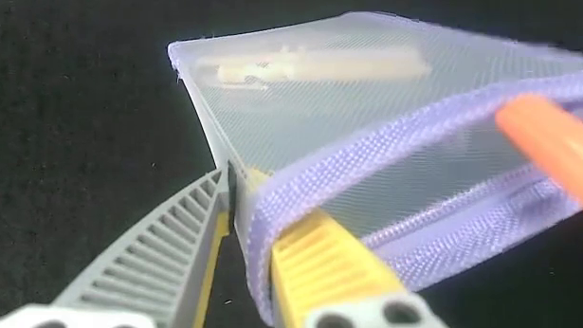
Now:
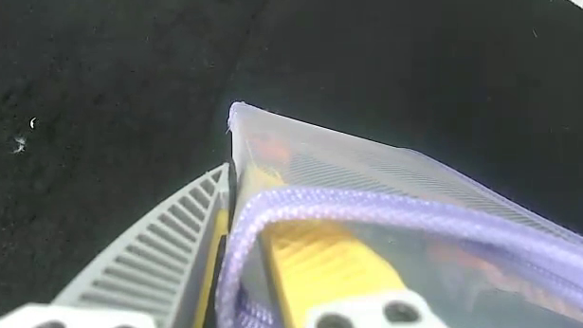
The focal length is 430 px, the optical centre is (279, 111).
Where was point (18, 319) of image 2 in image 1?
on the gripper
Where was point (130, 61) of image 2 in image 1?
out of view
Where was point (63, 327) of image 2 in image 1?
on the gripper
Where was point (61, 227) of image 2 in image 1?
out of view
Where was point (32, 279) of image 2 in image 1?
out of view
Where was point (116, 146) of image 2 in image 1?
out of view
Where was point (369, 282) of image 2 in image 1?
on the gripper
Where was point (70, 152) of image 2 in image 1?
out of view
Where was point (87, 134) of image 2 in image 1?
out of view
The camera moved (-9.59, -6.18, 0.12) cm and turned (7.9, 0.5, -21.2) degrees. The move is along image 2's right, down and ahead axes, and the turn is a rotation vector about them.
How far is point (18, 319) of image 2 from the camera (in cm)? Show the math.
Match in image 1: it moves with the camera, so can't triangulate
Estimated depth ≈ 6.9 cm
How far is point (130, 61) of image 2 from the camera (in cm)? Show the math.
Match in image 1: out of view, so can't triangulate
Estimated depth ≈ 27.2 cm
